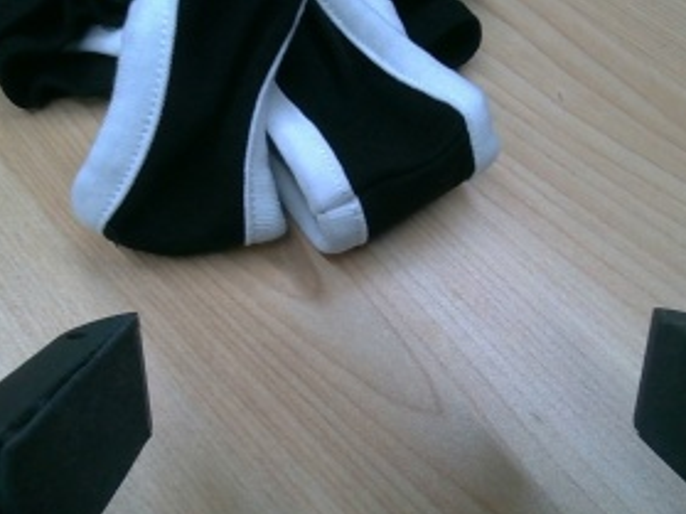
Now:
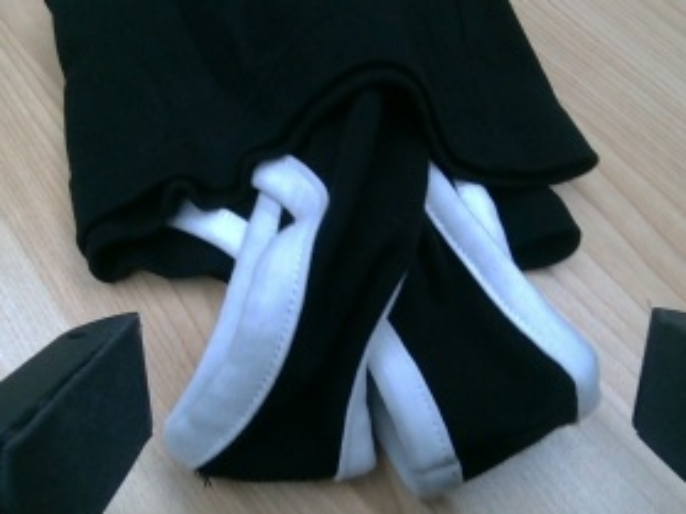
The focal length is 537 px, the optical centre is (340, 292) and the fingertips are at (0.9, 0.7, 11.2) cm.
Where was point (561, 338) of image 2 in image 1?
[450, 83]
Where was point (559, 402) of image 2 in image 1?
[451, 137]
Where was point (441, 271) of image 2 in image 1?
[337, 54]
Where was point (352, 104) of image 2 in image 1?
out of view
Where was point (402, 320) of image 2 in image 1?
[296, 91]
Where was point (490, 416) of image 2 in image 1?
[386, 156]
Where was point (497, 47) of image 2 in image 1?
out of view
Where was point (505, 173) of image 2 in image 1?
out of view
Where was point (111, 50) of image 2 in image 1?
out of view
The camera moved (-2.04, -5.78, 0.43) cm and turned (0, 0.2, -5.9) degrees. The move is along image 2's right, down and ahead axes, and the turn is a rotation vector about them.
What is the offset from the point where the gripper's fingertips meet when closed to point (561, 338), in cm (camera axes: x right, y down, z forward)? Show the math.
Same point in image 1: (450, 83)
Lens distortion: small
Corrected for the turn = (450, 83) rotated by (0, -0.2, 5.9) degrees = (469, 95)
Shift in y = 95 - 338 = -243 px
Pixels from centre = 95 - 292 = -197 px
Depth = (focal length × move down - pixels from centre × move ahead) / shift = (537 × (-5.78) - (-197) × 0.43) / (-243) = (-3103.86 - (-84.71)) / (-243) = -3019.15 / (-243) = 12.4 cm
Right of the camera = (x - centre x) × depth / focal length = (561 - 340) × 12.4 / 537 = 5.1 cm
Down from the camera = (y - centre y) × depth / focal length = (338 - 292) × 12.4 / 537 = 1.1 cm
From the fingertips = (right, down, depth) - fingertips = (5.1, 1.1, 12.4) - (0.9, 0.7, 11.2) = (4.2, 0.4, 1.2) cm
If I closed now, would that point be between the fingertips? maybe
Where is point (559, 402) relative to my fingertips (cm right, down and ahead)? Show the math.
Same point in image 1: (451, 137)
Lens distortion: small
Corrected for the turn = (451, 137) rotated by (0, -0.2, 5.9) degrees = (464, 149)
Shift in y = 149 - 402 = -253 px
Pixels from centre = 149 - 292 = -143 px
Depth = (focal length × move down - pixels from centre × move ahead) / shift = (537 × (-5.78) - (-143) × 0.43) / (-253) = (-3103.86 - (-61.49)) / (-253) = -3042.37 / (-253) = 12.0 cm
Right of the camera = (x - centre x) × depth / focal length = (559 - 340) × 12.0 / 537 = 4.9 cm
Down from the camera = (y - centre y) × depth / focal length = (402 - 292) × 12.0 / 537 = 2.5 cm
From the fingertips = (right, down, depth) - fingertips = (4.9, 2.5, 12.0) - (0.9, 0.7, 11.2) = (4.0, 1.8, 0.8) cm
If I closed now, would that point be between the fingertips? no
